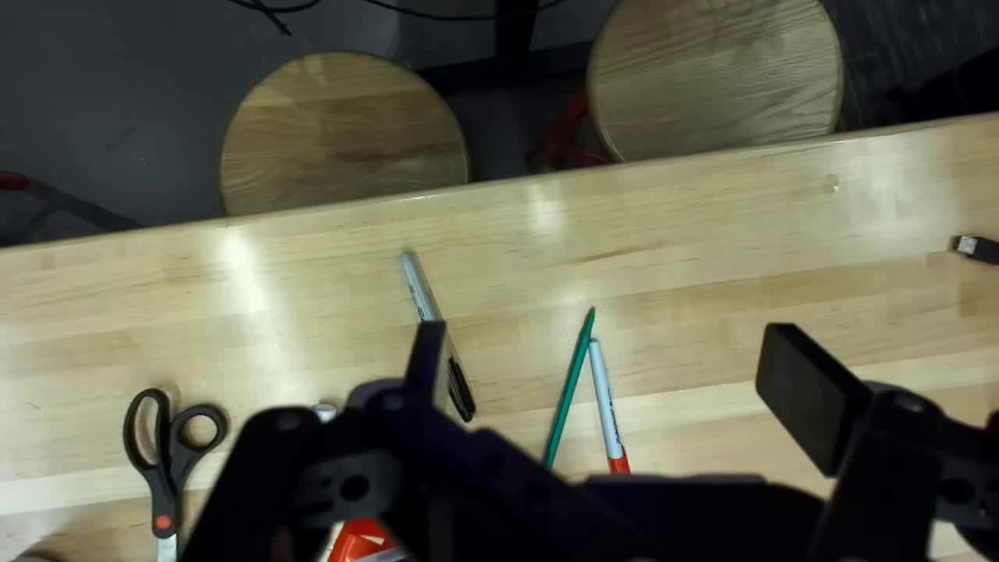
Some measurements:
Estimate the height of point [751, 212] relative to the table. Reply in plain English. Its height is 0.0 inches.
